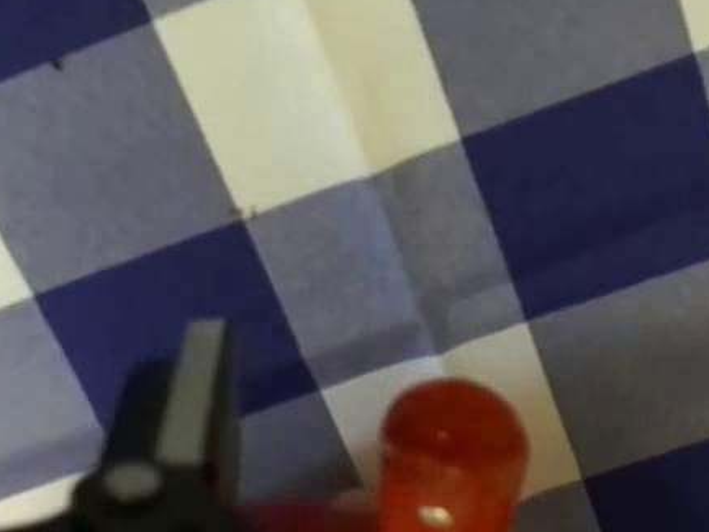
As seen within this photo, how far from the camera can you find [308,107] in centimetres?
22.2

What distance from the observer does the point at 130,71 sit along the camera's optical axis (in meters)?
0.217

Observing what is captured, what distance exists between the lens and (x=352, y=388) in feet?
0.815

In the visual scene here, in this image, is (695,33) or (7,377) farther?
(7,377)

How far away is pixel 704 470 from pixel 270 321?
0.327 feet

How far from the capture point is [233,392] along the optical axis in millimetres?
142

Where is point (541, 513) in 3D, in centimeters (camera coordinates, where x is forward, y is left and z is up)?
(26.4, -4.0, -5.4)

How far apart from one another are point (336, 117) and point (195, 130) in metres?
0.026

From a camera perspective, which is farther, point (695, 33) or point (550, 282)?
point (550, 282)

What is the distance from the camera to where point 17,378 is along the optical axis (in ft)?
0.802

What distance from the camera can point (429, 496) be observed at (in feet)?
0.656

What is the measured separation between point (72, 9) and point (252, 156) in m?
0.042

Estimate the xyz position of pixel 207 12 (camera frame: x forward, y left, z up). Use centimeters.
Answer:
(21.3, 2.6, 4.6)

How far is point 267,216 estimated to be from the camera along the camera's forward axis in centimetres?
23.1

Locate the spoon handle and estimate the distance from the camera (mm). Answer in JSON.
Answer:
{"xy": [452, 503], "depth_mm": 199}

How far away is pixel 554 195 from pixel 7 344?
11.3 centimetres

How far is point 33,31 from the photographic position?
0.699 ft

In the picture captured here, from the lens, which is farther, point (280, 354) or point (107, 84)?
point (280, 354)
